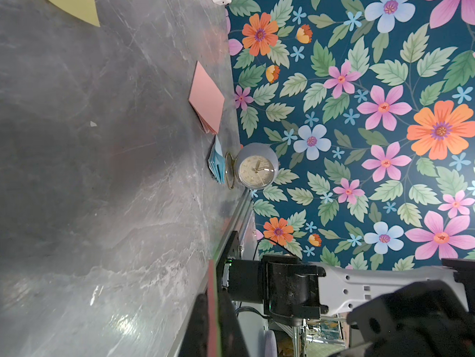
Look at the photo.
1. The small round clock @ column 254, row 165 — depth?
Around 0.476 meters.
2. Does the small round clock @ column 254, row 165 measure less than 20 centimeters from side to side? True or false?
True
